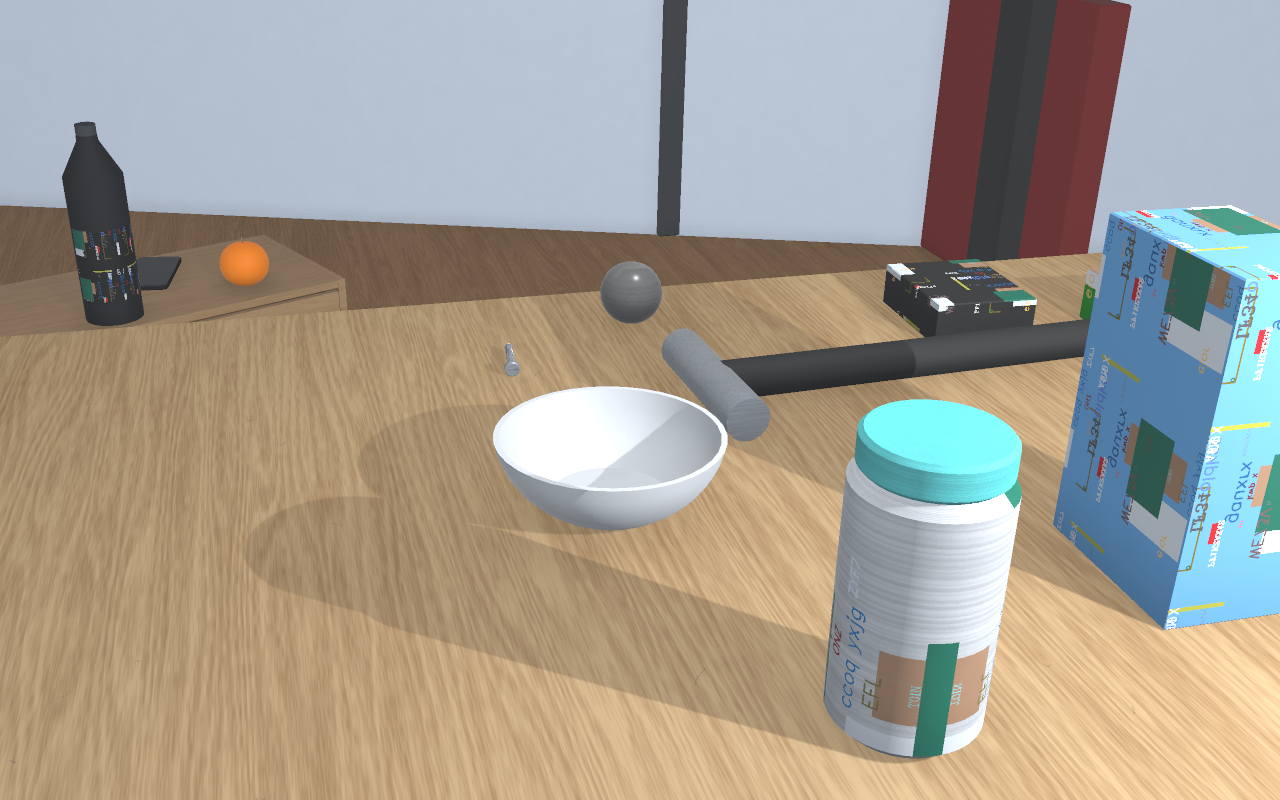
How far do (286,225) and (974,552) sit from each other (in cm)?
396.0

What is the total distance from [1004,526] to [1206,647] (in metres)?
0.174

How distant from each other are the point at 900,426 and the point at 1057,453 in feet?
0.984

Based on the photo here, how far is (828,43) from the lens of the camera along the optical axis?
3.857 m

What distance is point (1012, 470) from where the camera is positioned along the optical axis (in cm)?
44.2

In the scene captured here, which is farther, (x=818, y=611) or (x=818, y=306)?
(x=818, y=306)

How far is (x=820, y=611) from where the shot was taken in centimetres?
57.4

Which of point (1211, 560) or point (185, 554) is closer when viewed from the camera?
point (1211, 560)

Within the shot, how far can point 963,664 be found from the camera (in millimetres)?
463

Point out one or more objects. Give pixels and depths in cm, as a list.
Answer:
- hammer (853,366): 78.3 cm
- jar (921,576): 44.6 cm

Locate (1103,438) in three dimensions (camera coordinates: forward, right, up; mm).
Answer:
(598, 217, -18)

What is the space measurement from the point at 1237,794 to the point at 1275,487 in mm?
141

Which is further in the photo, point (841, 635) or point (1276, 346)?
point (1276, 346)

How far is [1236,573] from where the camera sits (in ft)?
1.845

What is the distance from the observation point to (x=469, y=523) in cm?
63.7

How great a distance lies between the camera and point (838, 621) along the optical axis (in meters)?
0.481

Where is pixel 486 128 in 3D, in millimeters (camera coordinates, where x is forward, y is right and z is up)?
(4044, -485, 858)

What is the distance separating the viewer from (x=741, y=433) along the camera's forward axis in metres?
0.723
